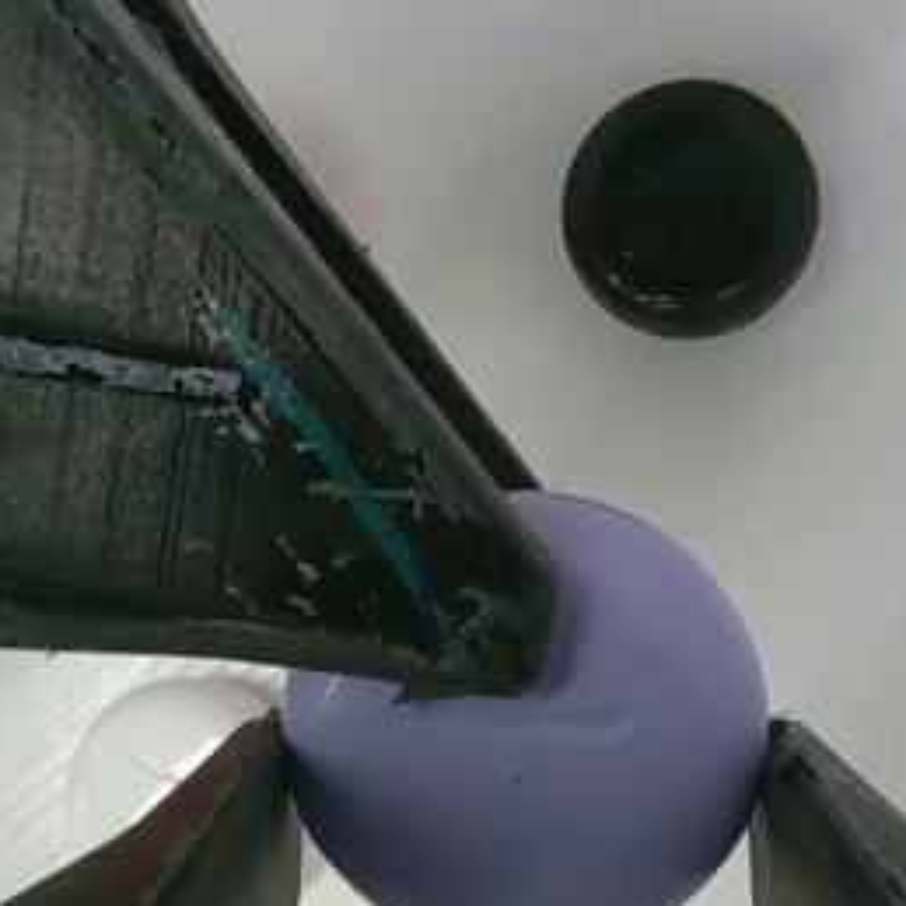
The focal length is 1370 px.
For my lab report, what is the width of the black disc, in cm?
roughly 4.8 centimetres
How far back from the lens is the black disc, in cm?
25.4 centimetres.
